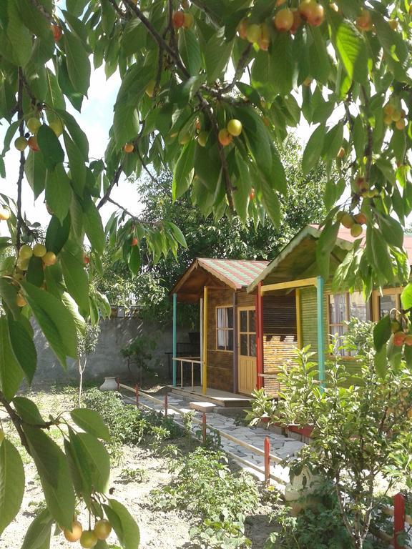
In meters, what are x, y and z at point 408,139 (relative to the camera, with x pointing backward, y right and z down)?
(-1.83, 0.74, -0.49)

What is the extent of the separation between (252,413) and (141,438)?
14.6 ft

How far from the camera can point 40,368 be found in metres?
16.5

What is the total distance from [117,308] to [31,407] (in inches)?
647

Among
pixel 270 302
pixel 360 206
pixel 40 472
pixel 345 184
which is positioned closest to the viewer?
pixel 40 472

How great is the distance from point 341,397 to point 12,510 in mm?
3220

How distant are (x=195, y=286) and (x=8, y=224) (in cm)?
1279

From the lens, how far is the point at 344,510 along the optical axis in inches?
151

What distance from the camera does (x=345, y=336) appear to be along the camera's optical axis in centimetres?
382

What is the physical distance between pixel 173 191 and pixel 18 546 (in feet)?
13.9

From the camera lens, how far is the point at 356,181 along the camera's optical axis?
1862mm

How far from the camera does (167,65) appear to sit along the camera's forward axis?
58.2 inches

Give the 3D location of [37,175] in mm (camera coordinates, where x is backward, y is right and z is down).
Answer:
(-1193, -400, -235)

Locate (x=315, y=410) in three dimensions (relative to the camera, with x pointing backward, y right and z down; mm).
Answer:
(-3748, 818, 1015)

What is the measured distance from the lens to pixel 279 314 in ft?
37.6

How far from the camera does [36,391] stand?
48.4 ft

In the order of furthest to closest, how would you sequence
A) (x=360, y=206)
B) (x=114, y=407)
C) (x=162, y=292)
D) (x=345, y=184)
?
(x=162, y=292), (x=114, y=407), (x=345, y=184), (x=360, y=206)

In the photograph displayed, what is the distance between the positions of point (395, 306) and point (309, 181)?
12082 mm

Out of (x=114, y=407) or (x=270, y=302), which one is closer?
(x=114, y=407)

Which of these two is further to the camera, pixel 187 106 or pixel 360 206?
pixel 360 206

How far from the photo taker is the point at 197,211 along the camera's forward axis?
17203 millimetres

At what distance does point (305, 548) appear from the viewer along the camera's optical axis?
3.82 meters

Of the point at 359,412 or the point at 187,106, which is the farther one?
the point at 359,412
